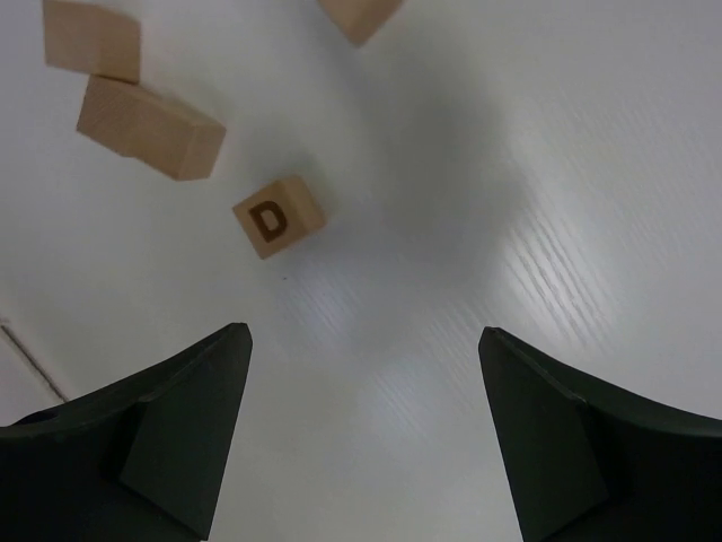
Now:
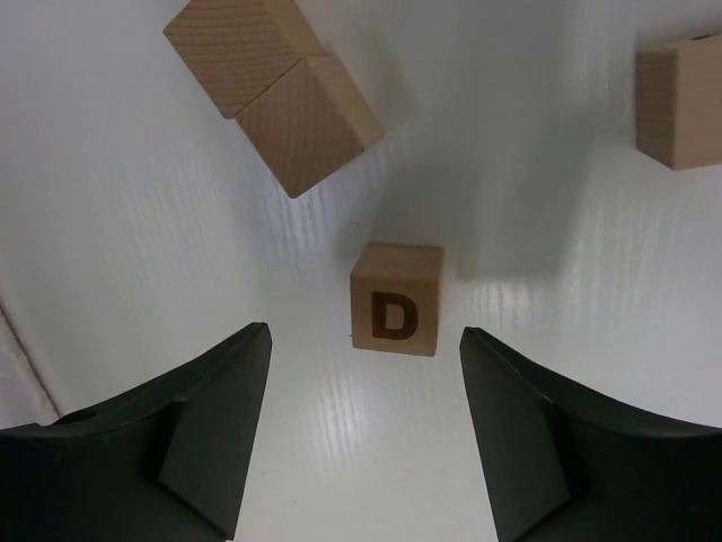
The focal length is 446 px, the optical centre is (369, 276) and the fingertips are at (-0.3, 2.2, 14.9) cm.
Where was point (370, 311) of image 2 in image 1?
[254, 224]
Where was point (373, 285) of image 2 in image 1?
[246, 205]
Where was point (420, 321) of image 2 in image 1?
[285, 213]
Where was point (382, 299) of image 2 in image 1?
[256, 212]
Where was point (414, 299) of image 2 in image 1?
[273, 200]
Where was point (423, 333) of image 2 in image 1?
[292, 221]
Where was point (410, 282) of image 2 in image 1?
[265, 190]
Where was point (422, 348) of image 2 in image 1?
[298, 233]
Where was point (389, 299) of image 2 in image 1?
[260, 209]
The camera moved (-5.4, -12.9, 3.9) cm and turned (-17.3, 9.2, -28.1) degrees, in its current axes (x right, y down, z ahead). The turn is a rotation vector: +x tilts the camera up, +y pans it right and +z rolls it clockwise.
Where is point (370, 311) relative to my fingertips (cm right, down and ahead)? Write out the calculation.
Same point in image 1: (254, 224)
Lens distortion: small
Without the rotation = (254, 224) rotated by (17.3, -9.2, 28.1) degrees = (240, -2)
Disparity in y = -2 − 311 = -313 px
Pixels from centre = -2 − 276 = -278 px
Depth = (focal length × move down − pixels from centre × move ahead) ÷ disparity = (446 × (-12.9) − (-278) × 3.9) ÷ (-313) = (-5753.4 − (-1084.2)) ÷ (-313) = -4669.2 ÷ (-313) = 14.9 cm
Right of the camera = (x − centre x) × depth ÷ focal length = (370 − 369) × 14.9 ÷ 446 = 0.0 cm
Down from the camera = (y − centre y) × depth ÷ focal length = (311 − 276) × 14.9 ÷ 446 = 1.2 cm
From the fingertips = (right, down, depth) − fingertips = (0.0, 1.2, 14.9) − (-0.3, 2.2, 14.9) = (0.3, -1.0, 0.0) cm
If I closed now, would that point be between the fingertips? maybe
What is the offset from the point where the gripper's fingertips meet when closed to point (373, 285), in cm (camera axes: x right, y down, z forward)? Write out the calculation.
Same point in image 1: (246, 205)
Lens distortion: small
Without the rotation = (246, 205) rotated by (17.3, -9.2, 28.1) degrees = (241, -29)
Disparity in y = -29 − 285 = -314 px
Pixels from centre = -29 − 276 = -305 px
Depth = (focal length × move down − pixels from centre × move ahead) ÷ disparity = (446 × (-12.9) − (-305) × 3.9) ÷ (-314) = (-5753.4 − (-1189.5)) ÷ (-314) = -4563.9 ÷ (-314) = 14.5 cm
Right of the camera = (x − centre x) × depth ÷ focal length = (373 − 369) × 14.5 ÷ 446 = 0.1 cm
Down from the camera = (y − centre y) × depth ÷ focal length = (285 − 276) × 14.5 ÷ 446 = 0.3 cm
From the fingertips = (right, down, depth) − fingertips = (0.1, 0.3, 14.5) − (-0.3, 2.2, 14.9) = (0.4, -1.9, -0.4) cm
If I closed now, would that point be between the fingertips? maybe
